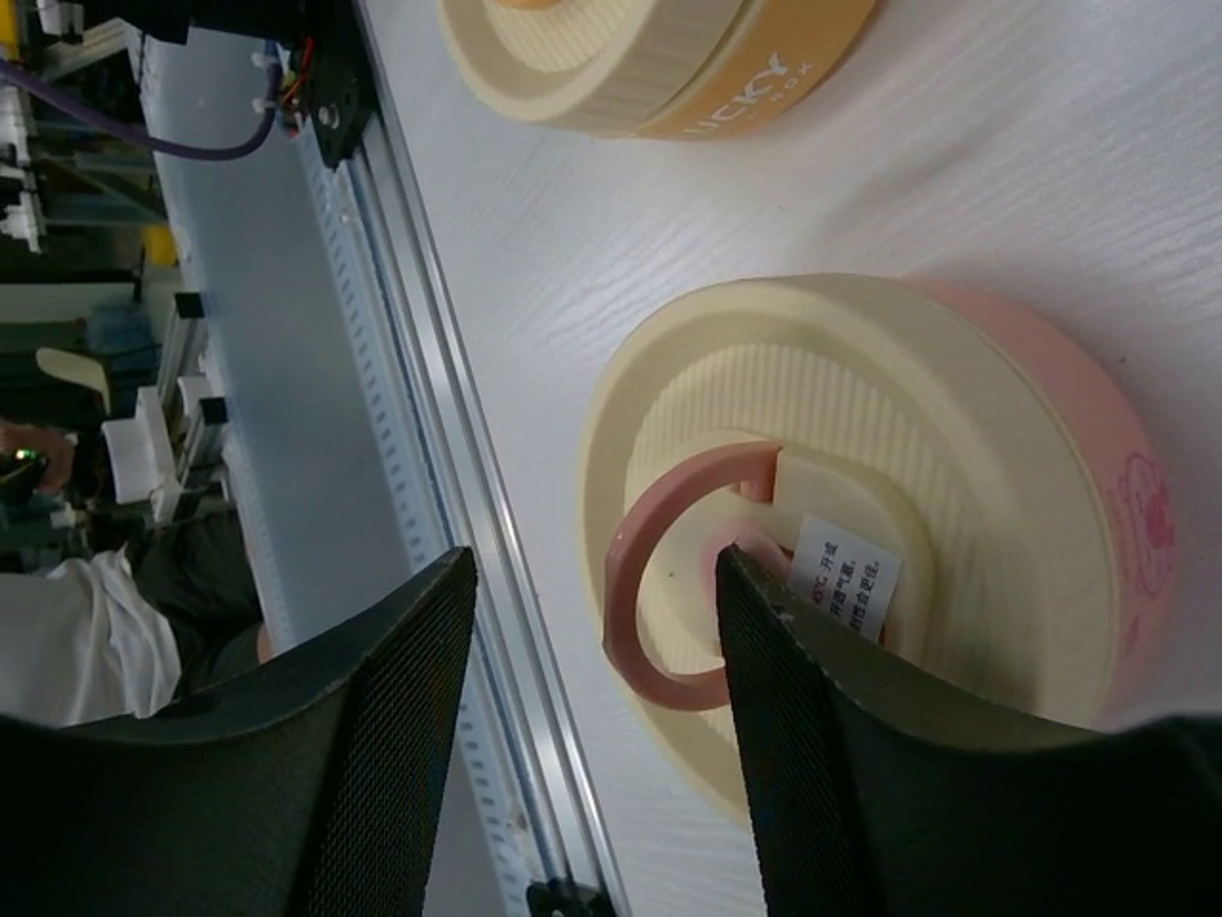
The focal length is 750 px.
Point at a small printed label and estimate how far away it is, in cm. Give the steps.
Position in the image: (846, 574)
Edge pixels: (795, 553), (889, 600)
Span in the image = √((889 − 795)² + (600 − 553)²) = 105 px
Actual span ≈ 1.9 cm
Distance = focal length × actual span ÷ span in the image = 750 × 1.9 ÷ 105 = 13.6 cm
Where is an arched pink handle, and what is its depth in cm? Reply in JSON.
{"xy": [745, 463], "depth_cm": 13.8}
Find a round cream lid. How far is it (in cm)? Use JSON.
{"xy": [583, 65], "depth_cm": 16.4}
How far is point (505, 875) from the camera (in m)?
0.42
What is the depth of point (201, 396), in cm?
85.5
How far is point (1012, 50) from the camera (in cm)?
15.0
